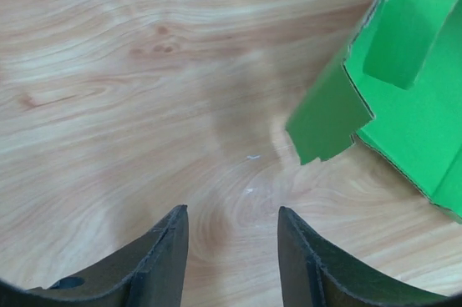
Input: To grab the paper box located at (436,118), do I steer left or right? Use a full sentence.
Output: Aligning the TCP with the paper box requires a shift to the right.
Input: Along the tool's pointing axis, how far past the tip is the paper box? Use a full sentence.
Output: The remaining forward travel before the fingers are even with the paper box is 0.089 metres.
